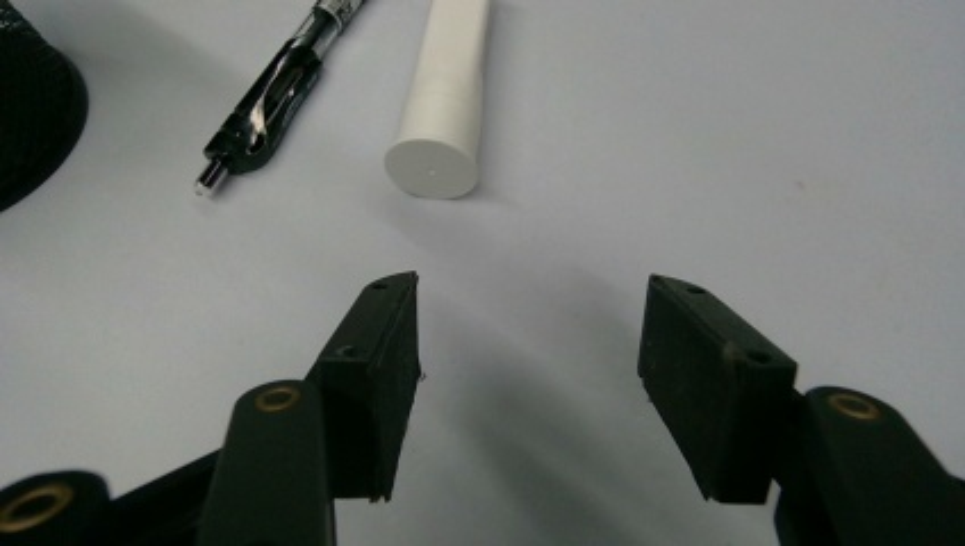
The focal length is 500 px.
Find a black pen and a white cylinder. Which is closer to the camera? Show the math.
Black pen: at (274, 96), depth ≈ 15.7 cm
White cylinder: at (444, 96), depth ≈ 13.6 cm
Comparison: 13.6 < 15.7
Closer: white cylinder
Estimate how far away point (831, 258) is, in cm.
14.3
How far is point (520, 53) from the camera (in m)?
0.176
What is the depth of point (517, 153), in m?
0.158
